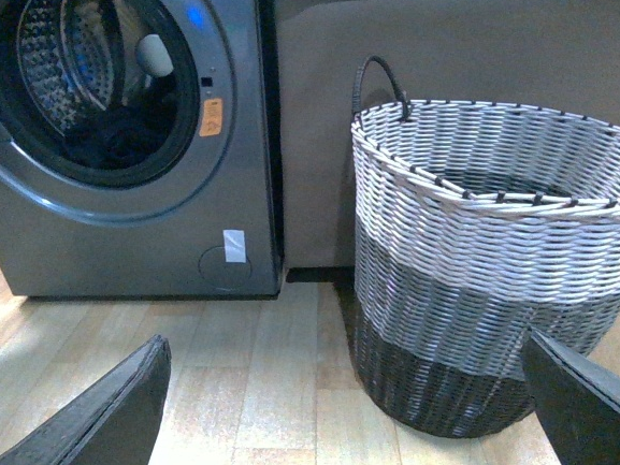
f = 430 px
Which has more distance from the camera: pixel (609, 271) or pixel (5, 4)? pixel (5, 4)
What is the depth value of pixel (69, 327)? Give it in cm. 88.3 centimetres
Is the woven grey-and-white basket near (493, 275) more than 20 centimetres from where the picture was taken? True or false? true
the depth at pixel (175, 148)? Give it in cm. 75.6 centimetres
